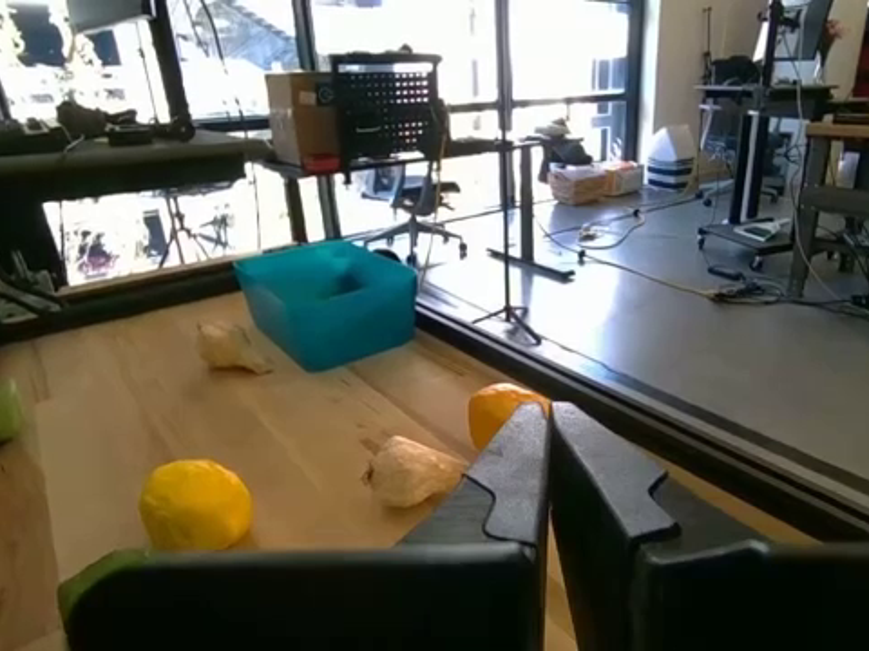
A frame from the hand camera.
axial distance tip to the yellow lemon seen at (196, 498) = 0.15 metres
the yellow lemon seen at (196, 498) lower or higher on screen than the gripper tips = lower
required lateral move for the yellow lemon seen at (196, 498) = left
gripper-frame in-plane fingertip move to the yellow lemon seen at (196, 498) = left 0.17 metres and down 0.13 metres
